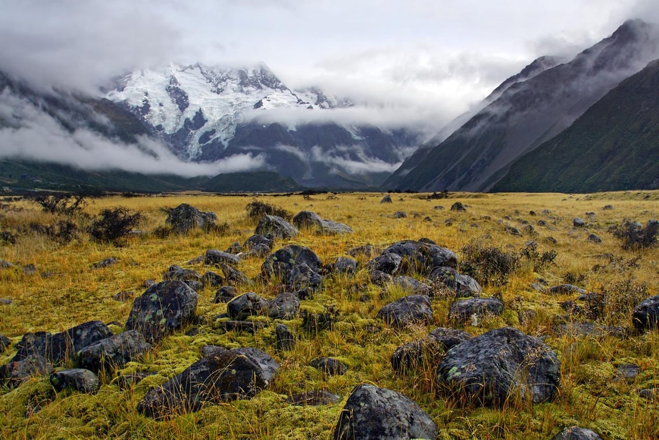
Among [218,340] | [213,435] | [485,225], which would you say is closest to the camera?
[213,435]

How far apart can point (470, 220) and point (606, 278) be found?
46.8ft

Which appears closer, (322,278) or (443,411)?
(443,411)

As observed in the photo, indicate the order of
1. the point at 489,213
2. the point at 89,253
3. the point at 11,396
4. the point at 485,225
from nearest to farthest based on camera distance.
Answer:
the point at 11,396 < the point at 89,253 < the point at 485,225 < the point at 489,213

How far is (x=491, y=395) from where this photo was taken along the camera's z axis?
3.69m

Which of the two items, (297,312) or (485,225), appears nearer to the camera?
(297,312)

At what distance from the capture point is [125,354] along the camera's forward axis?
16.3 feet

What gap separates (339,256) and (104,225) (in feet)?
39.6

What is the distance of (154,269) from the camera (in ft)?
35.6

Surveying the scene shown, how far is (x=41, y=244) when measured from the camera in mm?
13836

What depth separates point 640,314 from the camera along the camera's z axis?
5.66 metres

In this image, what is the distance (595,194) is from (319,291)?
78.4 m

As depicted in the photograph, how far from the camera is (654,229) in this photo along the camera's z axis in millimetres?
16938

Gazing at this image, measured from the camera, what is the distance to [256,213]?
2264 cm

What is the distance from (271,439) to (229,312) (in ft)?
12.0

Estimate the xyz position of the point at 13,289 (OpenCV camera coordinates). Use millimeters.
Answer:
(-8657, 1909, 9070)

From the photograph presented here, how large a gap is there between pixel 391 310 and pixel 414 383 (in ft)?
7.13

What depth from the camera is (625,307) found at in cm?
632

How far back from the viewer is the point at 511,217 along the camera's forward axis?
28828 mm

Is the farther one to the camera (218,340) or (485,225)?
(485,225)

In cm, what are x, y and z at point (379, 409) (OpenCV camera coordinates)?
(48, 181, 317)

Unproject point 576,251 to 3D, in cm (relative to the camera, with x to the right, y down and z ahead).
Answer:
(1152, 147, 1547)

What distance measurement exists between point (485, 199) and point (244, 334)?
62.3 metres
